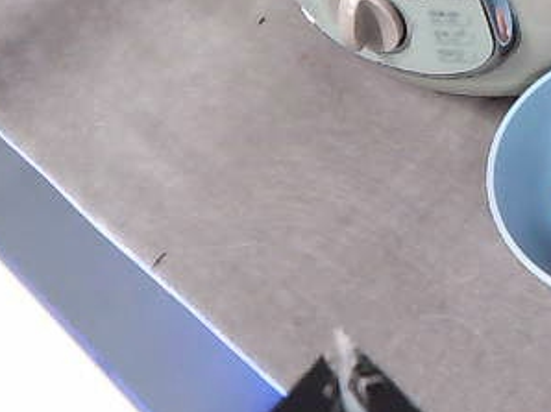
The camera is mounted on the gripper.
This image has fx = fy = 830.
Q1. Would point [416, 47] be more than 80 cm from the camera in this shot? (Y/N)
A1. N

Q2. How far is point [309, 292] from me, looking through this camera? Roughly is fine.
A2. I'd say 41 cm.

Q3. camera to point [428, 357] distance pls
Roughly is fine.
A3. I'd estimate 37 cm.

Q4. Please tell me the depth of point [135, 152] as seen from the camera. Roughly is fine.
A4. 49 cm.

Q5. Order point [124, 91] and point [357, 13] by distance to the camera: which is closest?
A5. Point [357, 13] is closest.

